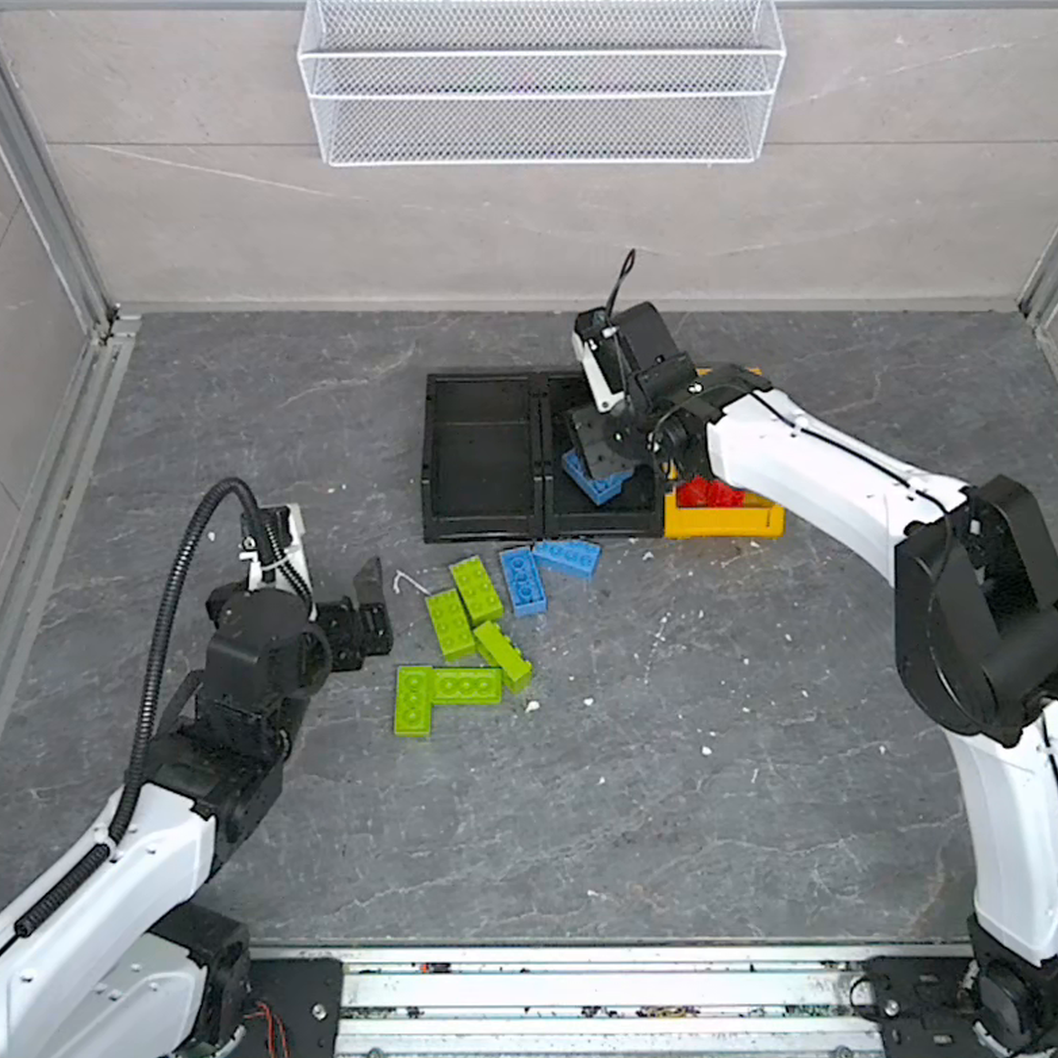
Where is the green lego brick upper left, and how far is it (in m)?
(456, 637), 0.934 m
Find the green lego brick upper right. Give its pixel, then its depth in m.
(478, 594), 0.961 m
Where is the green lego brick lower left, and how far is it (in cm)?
(413, 686), 91.4 cm
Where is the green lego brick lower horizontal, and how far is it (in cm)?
(447, 686), 91.6 cm
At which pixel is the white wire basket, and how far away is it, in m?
(606, 88), 0.958 m
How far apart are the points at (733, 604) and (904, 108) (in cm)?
56.0
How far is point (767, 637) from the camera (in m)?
0.955
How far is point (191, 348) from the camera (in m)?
1.198
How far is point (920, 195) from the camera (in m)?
1.151
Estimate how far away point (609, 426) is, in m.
0.859
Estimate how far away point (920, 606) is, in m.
0.554
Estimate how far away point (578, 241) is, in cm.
119.5
